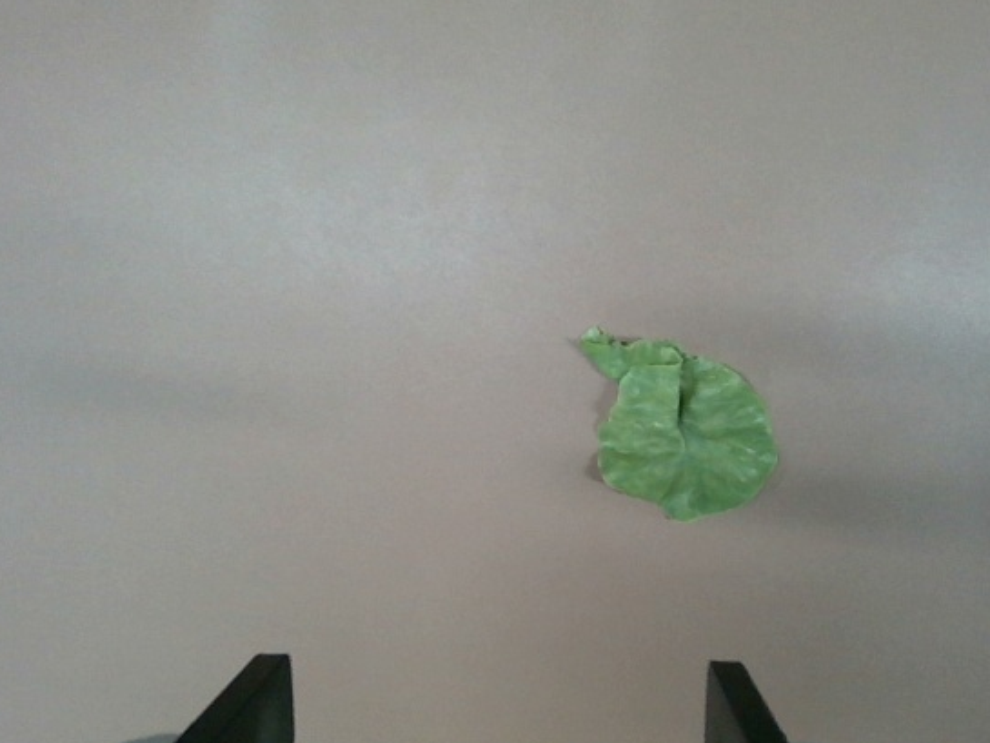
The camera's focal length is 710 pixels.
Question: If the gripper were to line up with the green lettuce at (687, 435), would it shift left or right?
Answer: right

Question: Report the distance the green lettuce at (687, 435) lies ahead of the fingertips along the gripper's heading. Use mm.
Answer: approximately 291 mm

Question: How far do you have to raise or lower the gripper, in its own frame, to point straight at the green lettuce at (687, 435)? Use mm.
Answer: up 33 mm

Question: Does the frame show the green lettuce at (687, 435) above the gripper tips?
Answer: yes

